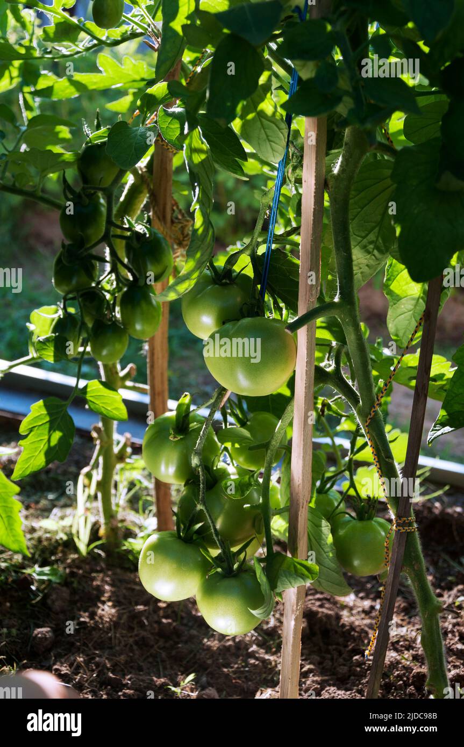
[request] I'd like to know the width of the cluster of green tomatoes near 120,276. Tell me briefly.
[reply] That'd be about 5.4 in.
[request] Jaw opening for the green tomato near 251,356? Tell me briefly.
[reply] About 3.1 in across.
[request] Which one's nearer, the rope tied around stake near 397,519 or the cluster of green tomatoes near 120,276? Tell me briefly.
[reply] The closer one is the rope tied around stake.
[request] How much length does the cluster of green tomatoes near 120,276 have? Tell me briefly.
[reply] It's 9.9 in long.
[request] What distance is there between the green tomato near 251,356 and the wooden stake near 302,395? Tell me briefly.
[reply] It's about 2.8 in.
